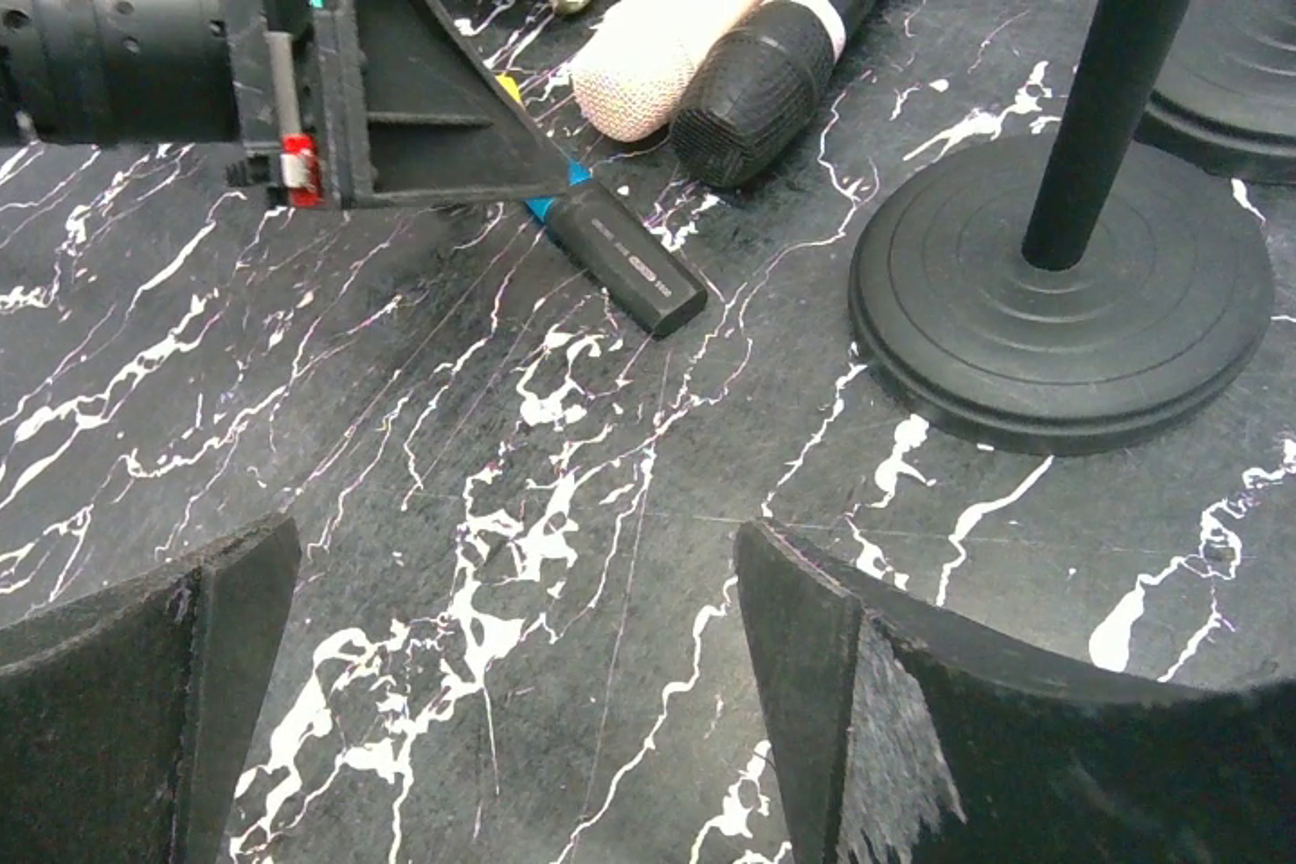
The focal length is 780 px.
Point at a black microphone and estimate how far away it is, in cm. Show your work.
Position in the image: (756, 89)
Endpoints: (713, 45), (816, 108)
Size in pixels = √((816 - 713)² + (108 - 45)²) = 121 px
True size ≈ 4.4 cm
Depth = focal length × true size / size in pixels = 780 × 4.4 / 121 = 28.4 cm
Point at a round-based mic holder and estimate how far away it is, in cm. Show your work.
Position in the image: (1059, 332)
Endpoints: (989, 144), (1220, 391)
Size in pixels = √((1220 - 989)² + (391 - 144)²) = 338 px
True size ≈ 10.4 cm
Depth = focal length × true size / size in pixels = 780 × 10.4 / 338 = 24.0 cm
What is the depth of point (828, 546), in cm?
23.1
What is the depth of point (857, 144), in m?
0.295
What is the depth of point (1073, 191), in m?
0.201
